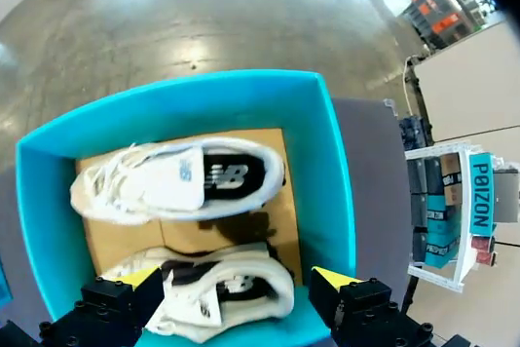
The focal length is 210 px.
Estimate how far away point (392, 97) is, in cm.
126.7
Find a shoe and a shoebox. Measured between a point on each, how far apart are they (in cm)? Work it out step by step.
Shoe: at (214, 177), depth ≈ 24.2 cm
Shoebox: at (289, 102), depth ≈ 22.7 cm
Difference in the image plane ≈ 12.9 cm
Depth difference = 24.2 − 22.7 = 1.5 cm
Distance = √(difference in the image plane² + depth difference²) = √(12.9² + 1.5²) = 13.0 cm
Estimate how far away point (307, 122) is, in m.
0.226
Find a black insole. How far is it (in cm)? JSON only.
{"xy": [234, 175], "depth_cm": 24.2}
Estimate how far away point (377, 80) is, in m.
1.246
